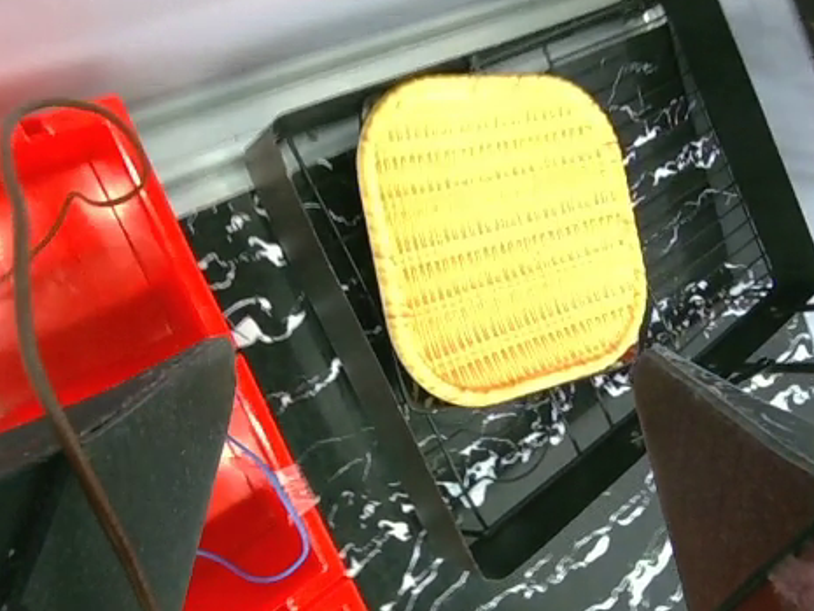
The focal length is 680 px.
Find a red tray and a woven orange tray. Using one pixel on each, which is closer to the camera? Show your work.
Red tray: pixel (123, 298), depth ≈ 34.4 cm
Woven orange tray: pixel (505, 233), depth ≈ 44.1 cm
Comparison: 34.4 < 44.1
Closer: red tray
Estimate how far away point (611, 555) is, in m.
0.522
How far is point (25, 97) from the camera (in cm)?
29.1
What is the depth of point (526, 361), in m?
0.424
